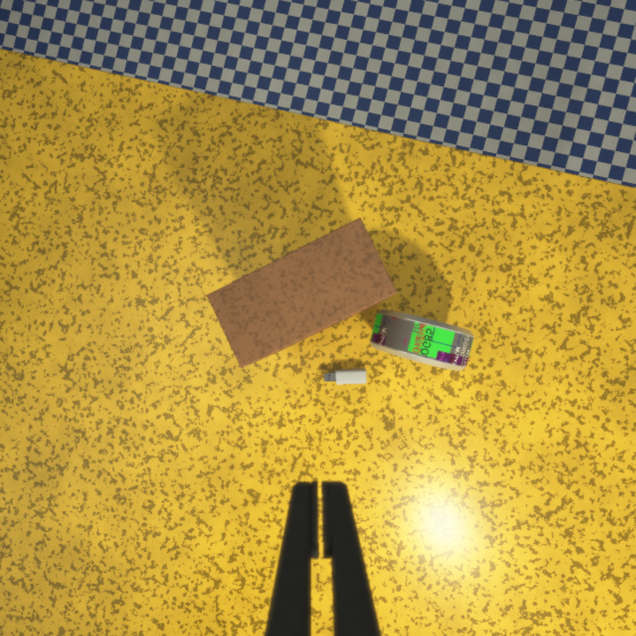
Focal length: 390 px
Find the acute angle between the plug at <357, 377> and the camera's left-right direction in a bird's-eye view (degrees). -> 2
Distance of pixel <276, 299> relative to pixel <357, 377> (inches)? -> 6
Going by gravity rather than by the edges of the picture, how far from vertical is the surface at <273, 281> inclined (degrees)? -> 90
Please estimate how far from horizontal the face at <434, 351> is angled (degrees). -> 8
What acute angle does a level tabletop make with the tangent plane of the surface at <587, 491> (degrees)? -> 0
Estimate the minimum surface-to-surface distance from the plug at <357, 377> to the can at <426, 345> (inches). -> 1
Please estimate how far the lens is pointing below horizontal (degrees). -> 85
